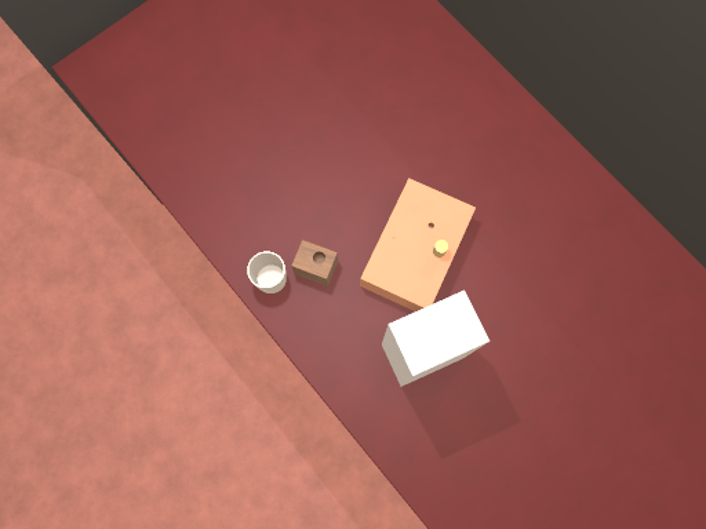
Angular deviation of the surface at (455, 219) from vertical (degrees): 90
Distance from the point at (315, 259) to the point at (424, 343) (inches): 11.2
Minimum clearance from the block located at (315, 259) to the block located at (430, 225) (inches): 1.9
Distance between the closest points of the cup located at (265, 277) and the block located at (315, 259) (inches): 0.4
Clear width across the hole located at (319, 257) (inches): 0.8
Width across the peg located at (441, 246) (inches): 0.8
